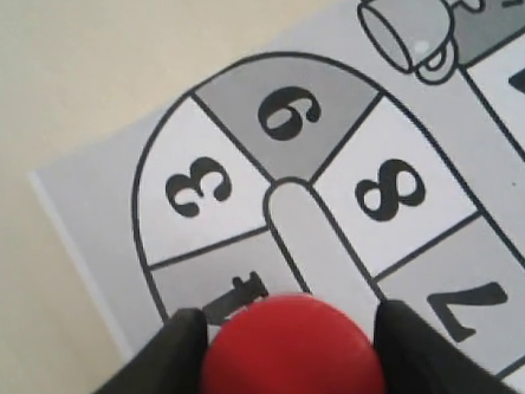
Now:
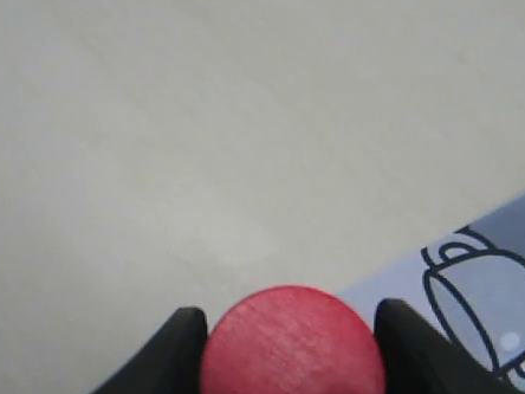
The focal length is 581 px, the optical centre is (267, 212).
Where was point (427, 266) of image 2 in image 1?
[360, 1]
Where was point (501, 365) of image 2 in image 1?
[415, 64]
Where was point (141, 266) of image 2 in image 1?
[142, 21]
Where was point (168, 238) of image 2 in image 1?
out of view
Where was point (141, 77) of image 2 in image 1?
out of view
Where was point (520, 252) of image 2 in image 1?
out of view
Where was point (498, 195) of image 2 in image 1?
out of view
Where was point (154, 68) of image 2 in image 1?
out of view
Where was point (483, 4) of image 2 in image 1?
out of view
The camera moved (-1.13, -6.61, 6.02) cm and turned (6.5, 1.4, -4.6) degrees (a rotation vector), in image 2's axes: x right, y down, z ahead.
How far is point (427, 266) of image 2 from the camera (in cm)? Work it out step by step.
Match in image 1: (360, 1)
Lens distortion: small
With the camera's turn undone = (360, 1) rotated by (-6.5, -1.4, 4.6) degrees = (356, 81)
Parallax in y = 81 − 266 = -185 px
Pixels from centre = 81 − 212 = -131 px
Depth = (focal length × move down − pixels from centre × move ahead) ÷ parallax = (581 × (-6.61) − (-131) × 6.02) ÷ (-185) = (-3840.41 − (-788.62)) ÷ (-185) = -3051.79 ÷ (-185) = 16.5 cm
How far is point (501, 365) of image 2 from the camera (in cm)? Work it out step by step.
Match in image 1: (415, 64)
Lens distortion: small
With the camera's turn undone = (415, 64) rotated by (-6.5, -1.4, 4.6) degrees = (406, 144)
Parallax in y = 144 − 365 = -221 px
Pixels from centre = 144 − 212 = -68 px
Depth = (focal length × move down − pixels from centre × move ahead) ÷ parallax = (581 × (-6.61) − (-68) × 6.02) ÷ (-221) = (-3840.41 − (-409.36)) ÷ (-221) = -3431.05 ÷ (-221) = 15.5 cm
